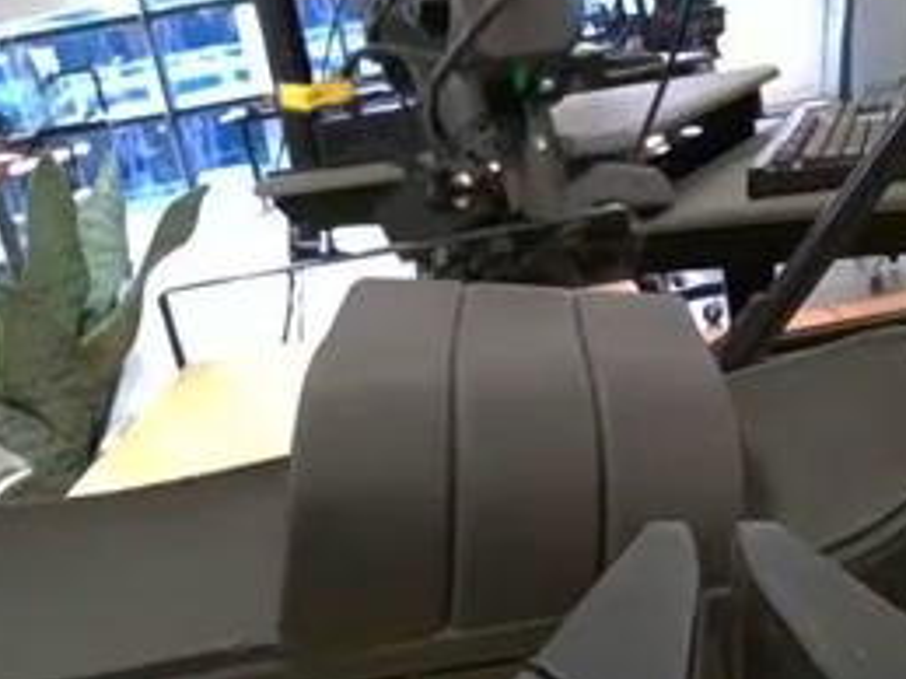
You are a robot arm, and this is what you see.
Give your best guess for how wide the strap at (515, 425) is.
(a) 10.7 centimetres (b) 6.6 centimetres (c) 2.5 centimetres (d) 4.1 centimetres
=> (b)
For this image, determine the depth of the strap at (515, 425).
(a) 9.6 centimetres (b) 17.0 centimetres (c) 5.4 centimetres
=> (b)
